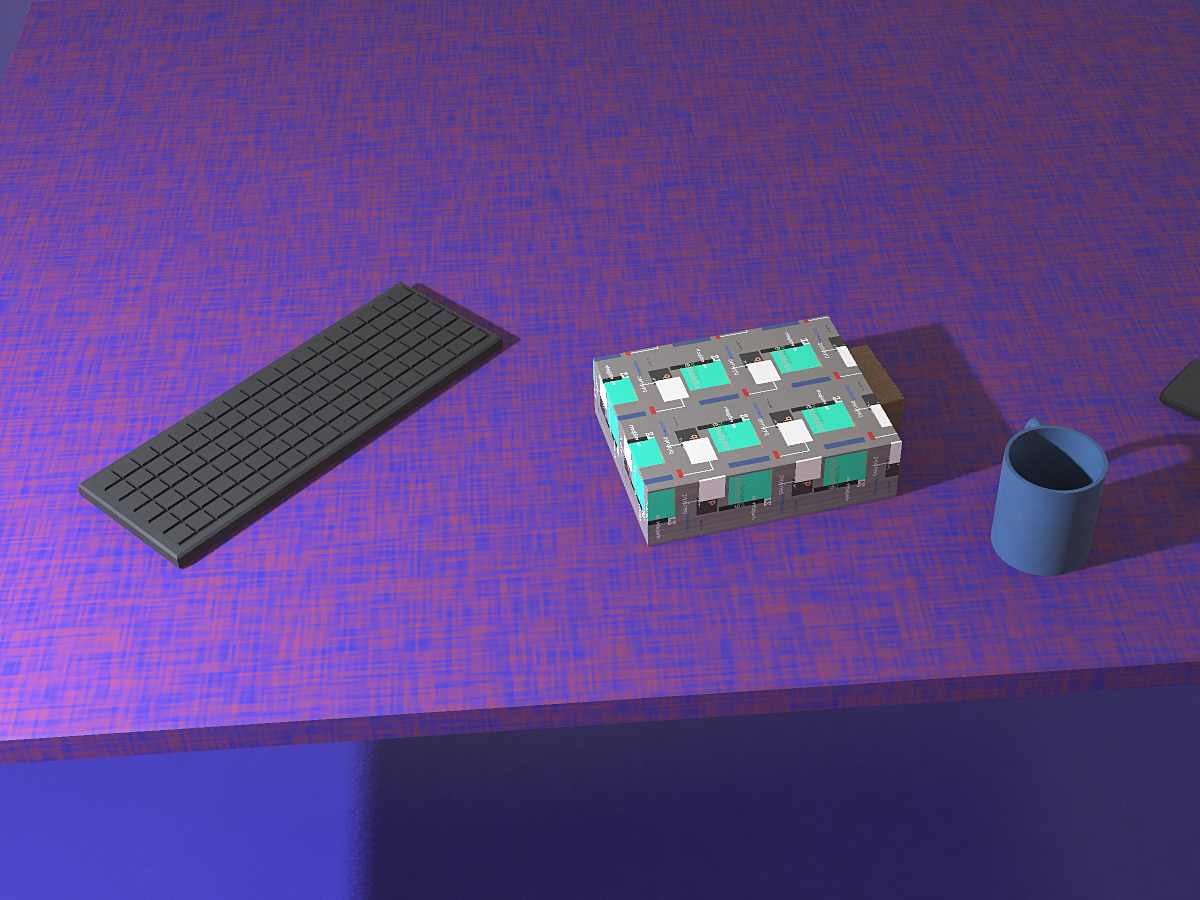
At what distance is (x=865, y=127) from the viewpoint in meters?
1.82

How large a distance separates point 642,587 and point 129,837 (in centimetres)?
102.0

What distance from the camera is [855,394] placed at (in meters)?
1.42

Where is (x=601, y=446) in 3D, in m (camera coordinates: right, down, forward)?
(0.001, -0.003, 1.468)

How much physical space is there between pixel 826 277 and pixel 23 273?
2.466 feet

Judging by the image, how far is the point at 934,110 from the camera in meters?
1.84

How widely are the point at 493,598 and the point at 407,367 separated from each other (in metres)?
0.27

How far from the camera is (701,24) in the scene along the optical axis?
6.543 feet

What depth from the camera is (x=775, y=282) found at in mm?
1630

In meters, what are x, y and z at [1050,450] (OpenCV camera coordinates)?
(0.343, 0.000, 1.355)

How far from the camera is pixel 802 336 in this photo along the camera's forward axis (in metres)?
1.47

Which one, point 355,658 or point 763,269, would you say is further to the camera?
point 763,269

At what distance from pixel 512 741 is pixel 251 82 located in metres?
0.85

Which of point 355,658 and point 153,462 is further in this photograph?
point 153,462

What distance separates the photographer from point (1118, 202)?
5.612 ft

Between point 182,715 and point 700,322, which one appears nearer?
point 182,715

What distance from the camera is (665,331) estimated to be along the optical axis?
1580 mm
